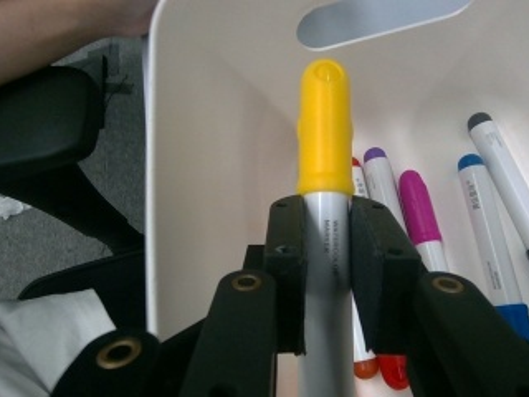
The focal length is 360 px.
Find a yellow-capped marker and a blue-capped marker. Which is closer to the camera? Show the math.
Yellow-capped marker: pixel (323, 119), depth ≈ 11.8 cm
Blue-capped marker: pixel (503, 290), depth ≈ 18.8 cm
Depths: 11.8 < 18.8
Closer to the camera: yellow-capped marker
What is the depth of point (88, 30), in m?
0.275
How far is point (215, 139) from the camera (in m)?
0.149
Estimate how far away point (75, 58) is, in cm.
127.4
